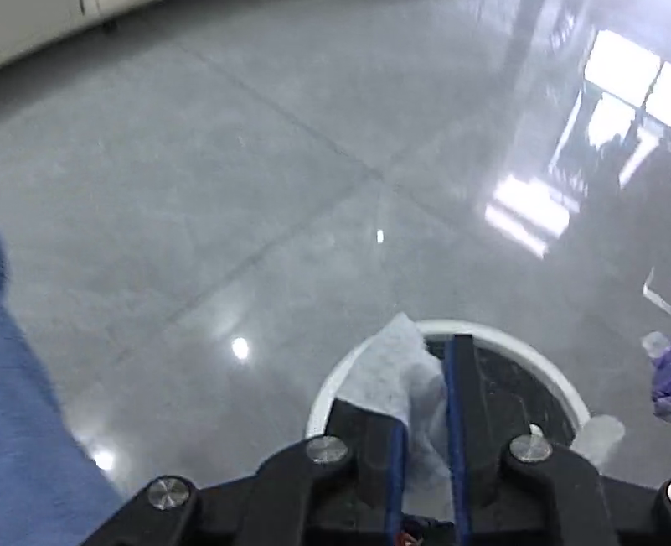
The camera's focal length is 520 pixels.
The estimated depth of point <665, 311> from the camera is 868 millimeters.
Measured from the camera, the farther of point <114, 281> and point <637, 463> is point <114, 281>.
In this image, the depth of point <383, 26> is roughly 1492 millimeters.
The estimated distance from point <446, 109> to point <114, 281> is 878 millimeters.
